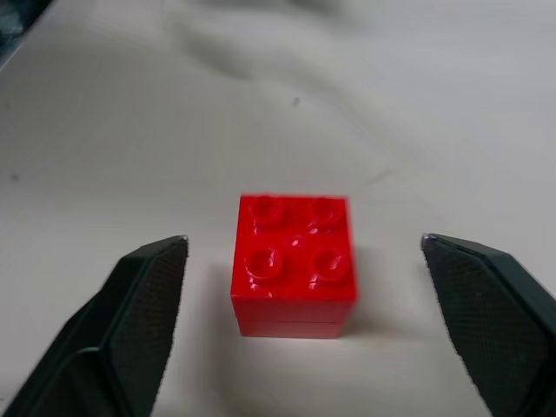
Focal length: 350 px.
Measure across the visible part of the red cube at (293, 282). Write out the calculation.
Actual span ≈ 4.6 cm
Endpoints: (292, 337), (297, 195)
Span in pixels = √((297 − 292)² + (337 − 195)²) = 142 px
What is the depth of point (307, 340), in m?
0.12
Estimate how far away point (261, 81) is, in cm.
19.3
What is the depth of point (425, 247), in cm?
10.0
